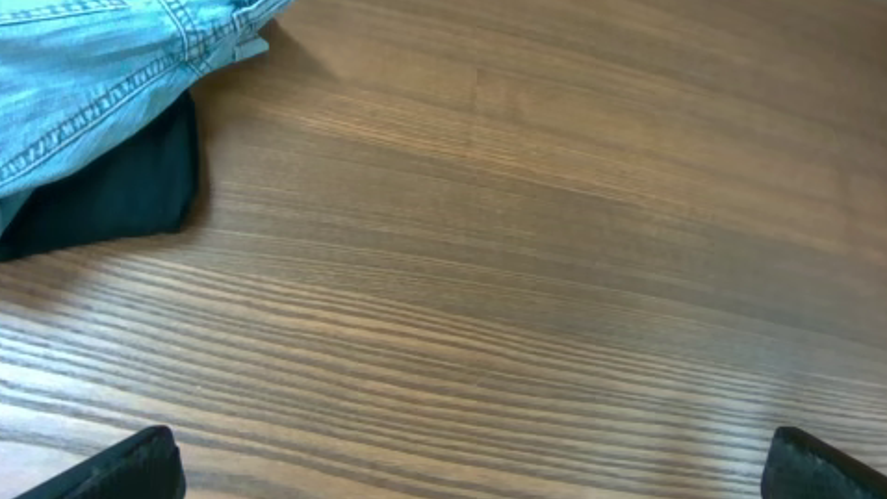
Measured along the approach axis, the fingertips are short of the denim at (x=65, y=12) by 0.269 m.
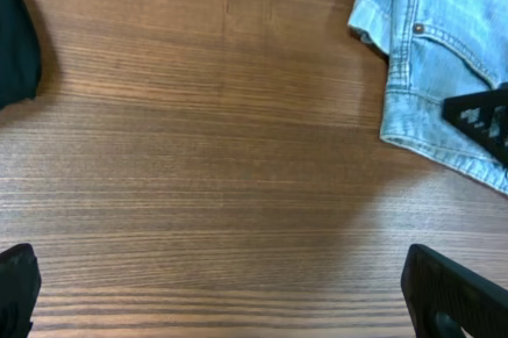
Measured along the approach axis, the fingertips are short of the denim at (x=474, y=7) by 0.288 m.
